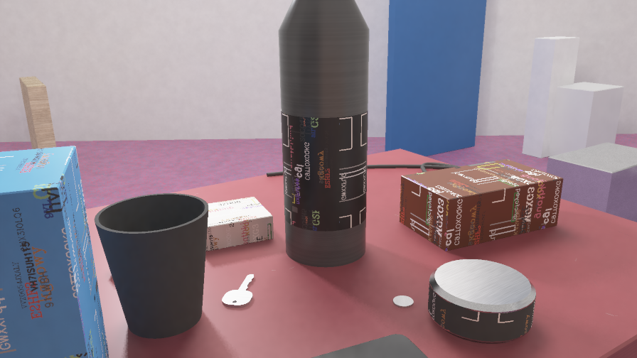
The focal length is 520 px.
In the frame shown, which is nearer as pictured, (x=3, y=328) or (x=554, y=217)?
(x=3, y=328)

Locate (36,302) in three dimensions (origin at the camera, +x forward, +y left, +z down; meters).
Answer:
(0.274, 0.147, 0.064)

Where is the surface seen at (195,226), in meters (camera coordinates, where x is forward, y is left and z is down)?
(0.405, 0.095, 0.036)

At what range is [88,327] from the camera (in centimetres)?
30.8

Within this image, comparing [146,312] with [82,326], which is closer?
[82,326]

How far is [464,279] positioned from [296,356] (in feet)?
0.501

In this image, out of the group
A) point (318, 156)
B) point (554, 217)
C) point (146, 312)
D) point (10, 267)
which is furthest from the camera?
point (554, 217)

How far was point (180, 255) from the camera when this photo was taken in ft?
1.318

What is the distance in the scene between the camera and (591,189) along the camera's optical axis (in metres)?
2.309

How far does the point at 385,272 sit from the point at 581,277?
18.9 centimetres

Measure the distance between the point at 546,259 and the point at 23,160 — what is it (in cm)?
48.5

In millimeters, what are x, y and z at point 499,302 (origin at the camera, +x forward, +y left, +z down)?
(403, -139, 95)

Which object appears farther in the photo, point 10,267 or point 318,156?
point 318,156

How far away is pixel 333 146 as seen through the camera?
49.8cm

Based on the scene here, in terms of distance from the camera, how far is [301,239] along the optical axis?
0.536 metres

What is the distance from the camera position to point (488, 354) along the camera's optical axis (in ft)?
1.311

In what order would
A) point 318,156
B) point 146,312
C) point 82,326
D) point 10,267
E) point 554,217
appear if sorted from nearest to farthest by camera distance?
point 10,267, point 82,326, point 146,312, point 318,156, point 554,217

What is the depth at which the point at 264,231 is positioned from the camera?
1.958ft

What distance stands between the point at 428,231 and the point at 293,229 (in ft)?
0.519

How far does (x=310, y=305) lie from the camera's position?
46.8 cm

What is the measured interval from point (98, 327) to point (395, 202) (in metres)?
0.448

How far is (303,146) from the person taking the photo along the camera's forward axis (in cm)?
50.3

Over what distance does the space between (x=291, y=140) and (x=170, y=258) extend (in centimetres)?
17.3
